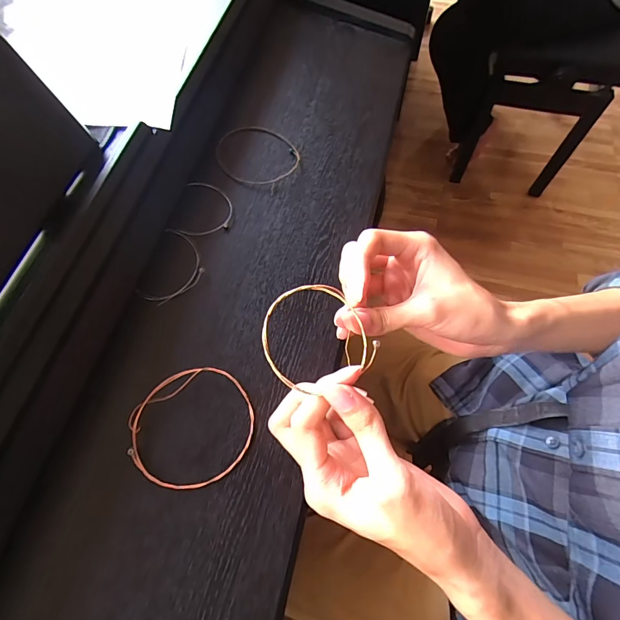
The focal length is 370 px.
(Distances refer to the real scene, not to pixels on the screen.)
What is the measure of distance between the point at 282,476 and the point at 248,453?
0.033 meters

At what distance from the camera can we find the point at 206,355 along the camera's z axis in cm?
32.1

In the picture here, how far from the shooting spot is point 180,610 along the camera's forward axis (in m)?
0.255

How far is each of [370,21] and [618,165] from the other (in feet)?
4.259

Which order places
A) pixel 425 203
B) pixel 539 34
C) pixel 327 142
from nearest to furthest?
pixel 327 142 < pixel 539 34 < pixel 425 203

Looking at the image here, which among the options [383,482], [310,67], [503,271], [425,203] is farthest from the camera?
[425,203]

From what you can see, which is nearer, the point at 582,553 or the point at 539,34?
the point at 582,553

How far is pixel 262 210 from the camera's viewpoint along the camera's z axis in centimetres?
38.6

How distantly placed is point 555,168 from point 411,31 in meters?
0.930

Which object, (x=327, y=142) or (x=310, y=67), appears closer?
(x=327, y=142)

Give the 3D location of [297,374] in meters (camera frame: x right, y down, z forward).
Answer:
(-0.011, 0.057, 0.326)

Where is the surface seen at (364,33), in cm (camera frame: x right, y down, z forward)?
(7.6, -38.2, 51.1)

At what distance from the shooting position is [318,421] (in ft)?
0.686

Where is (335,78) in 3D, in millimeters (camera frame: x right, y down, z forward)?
(32, -287, 458)

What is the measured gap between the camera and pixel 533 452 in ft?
1.197

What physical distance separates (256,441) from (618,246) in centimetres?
134.8

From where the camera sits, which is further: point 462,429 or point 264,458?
point 462,429

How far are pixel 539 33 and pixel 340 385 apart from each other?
3.727ft

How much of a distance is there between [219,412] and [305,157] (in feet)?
0.942

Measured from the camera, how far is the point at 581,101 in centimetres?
97.3

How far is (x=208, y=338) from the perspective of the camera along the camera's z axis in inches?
12.88

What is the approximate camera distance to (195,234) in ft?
1.189

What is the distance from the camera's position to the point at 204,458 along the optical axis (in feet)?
0.954
